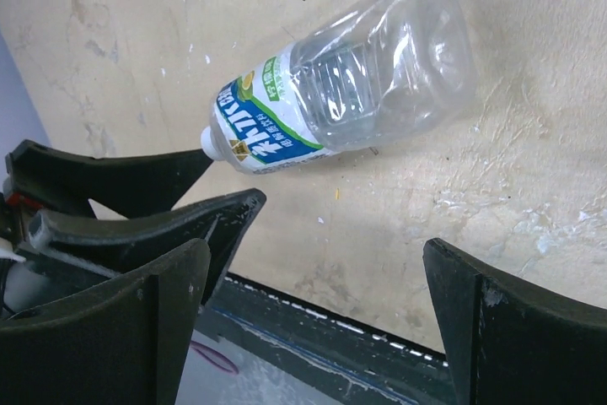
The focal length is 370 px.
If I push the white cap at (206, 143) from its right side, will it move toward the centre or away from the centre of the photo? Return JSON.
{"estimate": "away from the centre"}
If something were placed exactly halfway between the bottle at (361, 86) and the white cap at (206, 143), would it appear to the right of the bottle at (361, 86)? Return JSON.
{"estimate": "no"}
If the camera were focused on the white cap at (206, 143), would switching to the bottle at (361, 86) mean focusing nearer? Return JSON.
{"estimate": "yes"}
